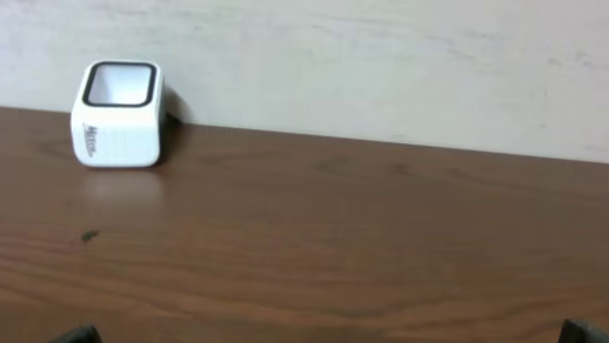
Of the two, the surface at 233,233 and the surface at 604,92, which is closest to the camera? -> surface at 233,233
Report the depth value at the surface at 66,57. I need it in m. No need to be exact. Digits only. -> 0.60
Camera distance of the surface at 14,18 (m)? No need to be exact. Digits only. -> 0.59
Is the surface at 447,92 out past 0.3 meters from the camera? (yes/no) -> Yes.
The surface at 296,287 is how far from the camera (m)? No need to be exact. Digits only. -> 0.35
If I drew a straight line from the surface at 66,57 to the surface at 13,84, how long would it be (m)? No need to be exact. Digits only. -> 0.09
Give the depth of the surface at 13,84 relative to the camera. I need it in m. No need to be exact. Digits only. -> 0.63
